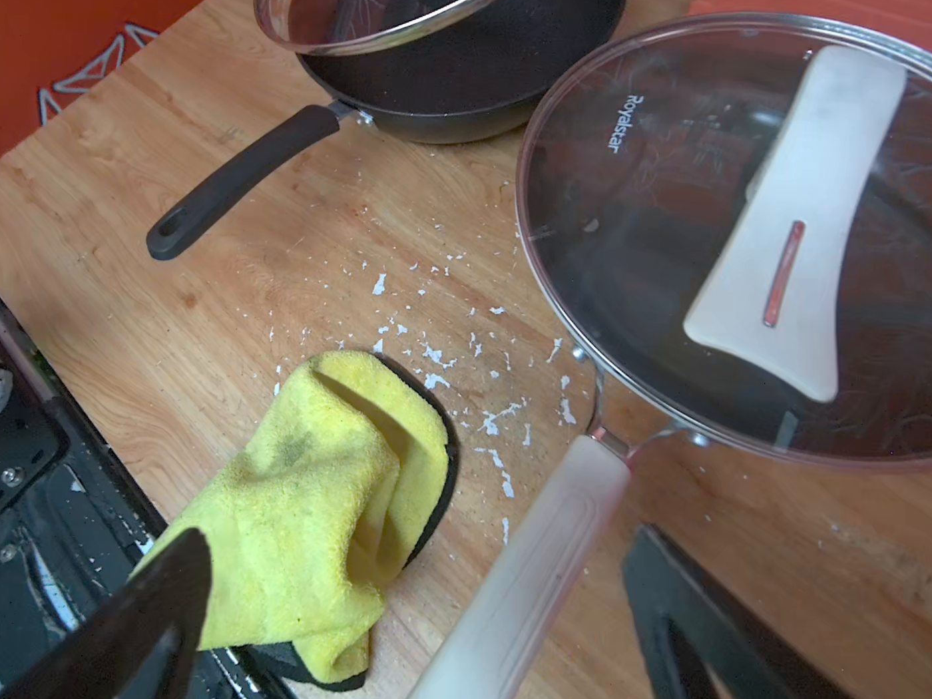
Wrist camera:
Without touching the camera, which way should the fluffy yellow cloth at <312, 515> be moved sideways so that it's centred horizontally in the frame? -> right
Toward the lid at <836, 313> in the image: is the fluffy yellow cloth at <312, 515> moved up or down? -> up
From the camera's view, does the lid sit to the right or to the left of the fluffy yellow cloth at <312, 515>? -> right
